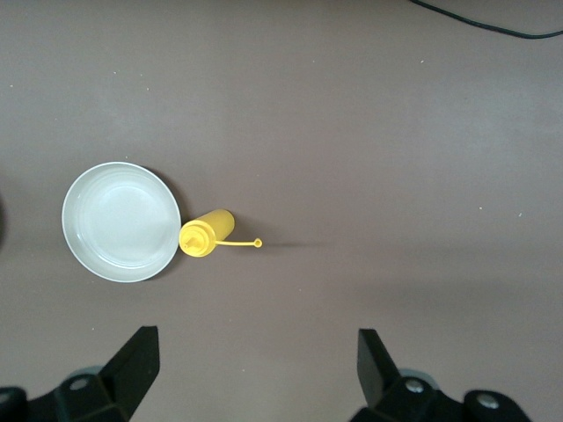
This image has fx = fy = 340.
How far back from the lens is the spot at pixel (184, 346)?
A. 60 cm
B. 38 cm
A
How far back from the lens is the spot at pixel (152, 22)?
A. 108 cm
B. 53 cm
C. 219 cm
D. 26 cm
B
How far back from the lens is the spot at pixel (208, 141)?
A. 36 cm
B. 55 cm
B
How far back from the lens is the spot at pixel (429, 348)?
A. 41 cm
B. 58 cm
B
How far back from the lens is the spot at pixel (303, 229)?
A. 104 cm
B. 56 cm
B
